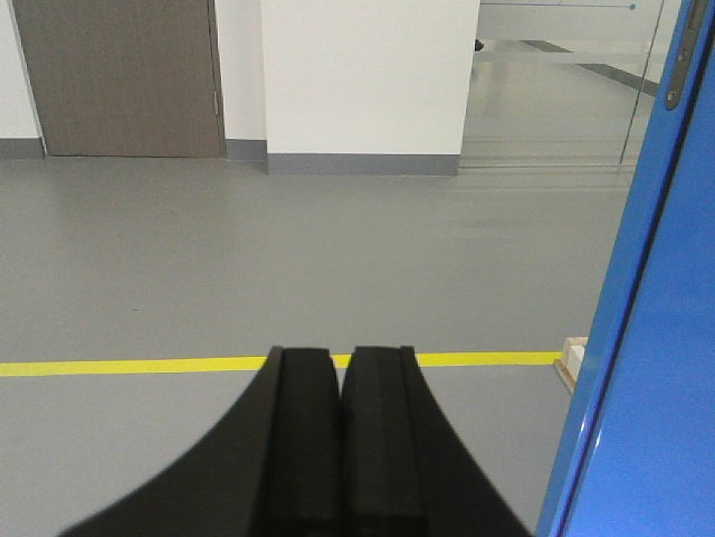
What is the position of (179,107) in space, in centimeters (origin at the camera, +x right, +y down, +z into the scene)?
(-84.4, -70.8, 287.1)

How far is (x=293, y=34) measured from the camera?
2495 mm

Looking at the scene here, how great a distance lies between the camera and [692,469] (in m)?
0.639

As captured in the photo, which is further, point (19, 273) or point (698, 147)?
point (19, 273)

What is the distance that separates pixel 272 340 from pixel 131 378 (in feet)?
1.237

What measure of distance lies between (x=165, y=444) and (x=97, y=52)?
2192 mm

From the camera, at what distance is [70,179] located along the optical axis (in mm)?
2706

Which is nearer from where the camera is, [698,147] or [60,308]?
[698,147]

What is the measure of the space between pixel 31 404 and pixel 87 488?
338mm

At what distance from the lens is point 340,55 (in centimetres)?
254.3

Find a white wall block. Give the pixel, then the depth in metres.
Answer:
(368, 78), 2.593 metres

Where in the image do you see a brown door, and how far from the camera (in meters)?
[123, 73], 2.789 meters

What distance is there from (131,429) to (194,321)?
428mm

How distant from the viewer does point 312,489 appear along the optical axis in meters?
0.081

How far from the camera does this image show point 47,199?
2.491 metres

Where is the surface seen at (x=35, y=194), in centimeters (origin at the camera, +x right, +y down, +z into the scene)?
(-140.4, -23.2, 254.3)

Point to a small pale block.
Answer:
[572, 358]

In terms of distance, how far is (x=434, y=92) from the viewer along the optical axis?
2629mm

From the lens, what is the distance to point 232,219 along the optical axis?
2.307m

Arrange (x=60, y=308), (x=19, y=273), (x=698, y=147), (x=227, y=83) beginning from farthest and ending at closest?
(x=227, y=83), (x=19, y=273), (x=60, y=308), (x=698, y=147)
